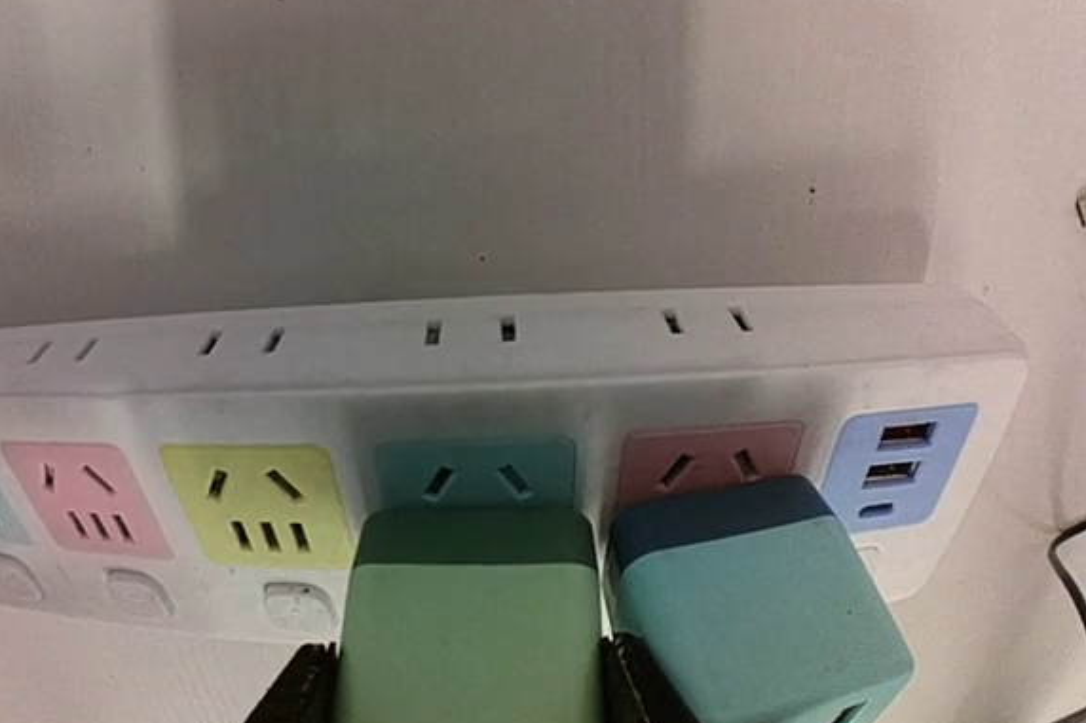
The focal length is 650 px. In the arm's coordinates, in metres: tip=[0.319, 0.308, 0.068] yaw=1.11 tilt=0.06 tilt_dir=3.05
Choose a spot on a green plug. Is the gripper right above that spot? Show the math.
Green plug: pixel (473, 627)
Where the gripper would land: (464, 675)
Offset right in the picture ≈ 0.002 m
Offset up in the picture ≈ 0.012 m
Picture right, in the arm's axes = (cos(yaw), sin(yaw)) = (cos(1.11), sin(1.11)) = (0.445, 0.896)
Picture up, in the arm's axes = (-sin(yaw), cos(yaw)) = (-0.896, 0.445)
Move = offset right × picture right + offset up × picture up = 0.002 × (0.445, 0.896) + 0.012 × (-0.896, 0.445) = (-0.010, 0.007) m
Target = tip + move = (0.319, 0.308) + (-0.010, 0.007) = (0.309, 0.315) m
Length of the move = √((-0.010)² + 0.007²) = 0.012 m
Lined up (within 0.02 m)? 0.012 < 0.02, so yes
